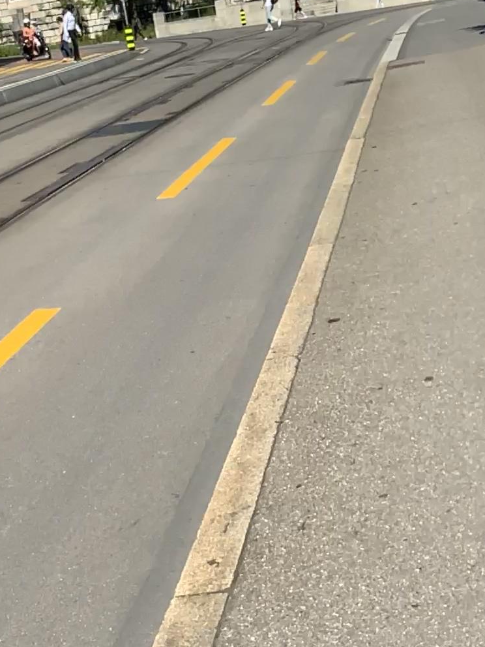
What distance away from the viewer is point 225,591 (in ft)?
8.41

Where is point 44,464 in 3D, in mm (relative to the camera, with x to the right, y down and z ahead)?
(-709, 506, 3723)

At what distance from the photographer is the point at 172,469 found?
3531 mm

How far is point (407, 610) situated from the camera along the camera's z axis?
234 centimetres

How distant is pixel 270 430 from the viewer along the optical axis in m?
3.49

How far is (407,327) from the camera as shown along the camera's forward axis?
13.8 feet

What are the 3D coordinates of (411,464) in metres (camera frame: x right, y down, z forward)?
(0.50, 0.41, 3.03)

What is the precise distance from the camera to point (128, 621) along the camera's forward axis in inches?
105

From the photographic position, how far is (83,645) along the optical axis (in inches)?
102

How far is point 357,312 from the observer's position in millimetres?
4524

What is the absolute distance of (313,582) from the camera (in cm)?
253
